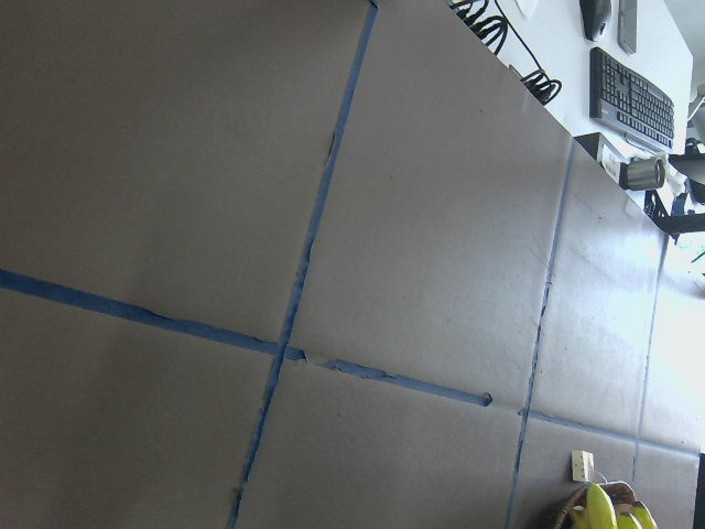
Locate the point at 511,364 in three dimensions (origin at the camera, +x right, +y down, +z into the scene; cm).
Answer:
(19.8, 12.1, 63.8)

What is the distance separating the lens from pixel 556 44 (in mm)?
912

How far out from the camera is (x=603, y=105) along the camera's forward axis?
1.01 m

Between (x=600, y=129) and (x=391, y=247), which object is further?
(x=600, y=129)

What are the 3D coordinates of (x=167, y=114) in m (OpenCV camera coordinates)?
(-0.127, -0.105, 0.351)

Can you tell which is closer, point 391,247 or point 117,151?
point 117,151

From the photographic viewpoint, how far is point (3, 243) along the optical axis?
28.8 centimetres

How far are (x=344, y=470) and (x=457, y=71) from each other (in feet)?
1.41

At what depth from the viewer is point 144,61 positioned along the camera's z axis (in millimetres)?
341

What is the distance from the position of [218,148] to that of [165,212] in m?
0.06

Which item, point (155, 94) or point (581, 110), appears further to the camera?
point (581, 110)

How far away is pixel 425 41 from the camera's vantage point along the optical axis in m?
0.53

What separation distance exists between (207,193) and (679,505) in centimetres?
119.3

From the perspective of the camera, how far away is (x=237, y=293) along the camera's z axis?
386 millimetres

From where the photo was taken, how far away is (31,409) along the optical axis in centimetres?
29.7

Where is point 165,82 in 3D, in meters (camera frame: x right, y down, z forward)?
(-0.128, -0.127, 0.350)

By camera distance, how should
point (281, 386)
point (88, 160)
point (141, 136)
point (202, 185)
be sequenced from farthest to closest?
point (281, 386) > point (202, 185) > point (141, 136) > point (88, 160)

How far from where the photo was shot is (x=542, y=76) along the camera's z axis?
75.9 cm

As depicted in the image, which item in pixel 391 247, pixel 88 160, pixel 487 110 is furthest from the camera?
pixel 487 110

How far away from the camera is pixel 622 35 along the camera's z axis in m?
1.11

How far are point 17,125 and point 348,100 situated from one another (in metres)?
0.26

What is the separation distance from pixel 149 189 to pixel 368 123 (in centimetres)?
21.7

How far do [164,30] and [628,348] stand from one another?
86.5 cm
